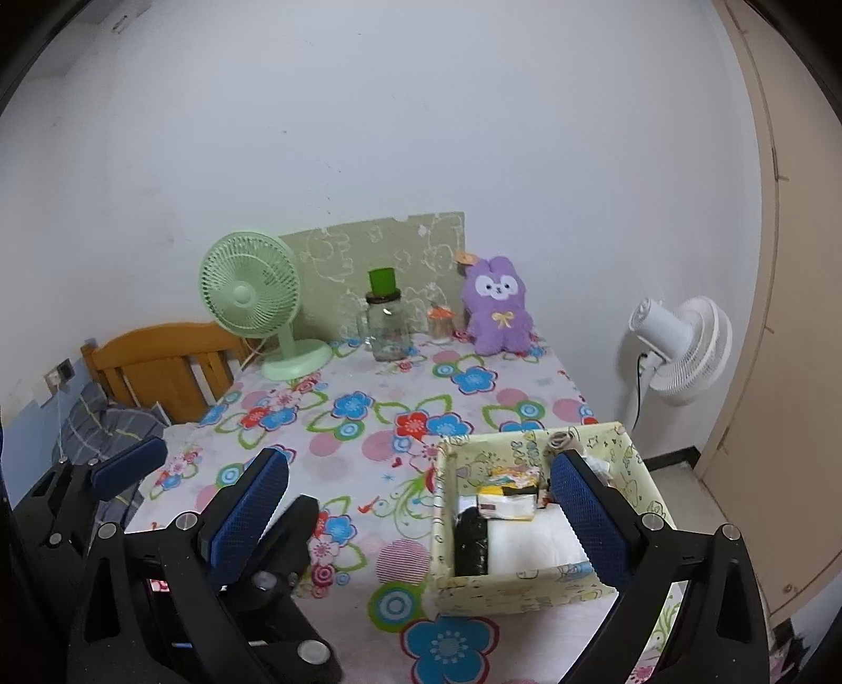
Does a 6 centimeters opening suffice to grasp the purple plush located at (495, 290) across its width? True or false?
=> False.
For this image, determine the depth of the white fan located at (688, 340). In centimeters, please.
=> 56.7 centimeters.
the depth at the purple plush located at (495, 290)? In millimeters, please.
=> 647 millimeters.
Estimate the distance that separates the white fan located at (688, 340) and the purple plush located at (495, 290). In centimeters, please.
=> 49.4 centimeters.
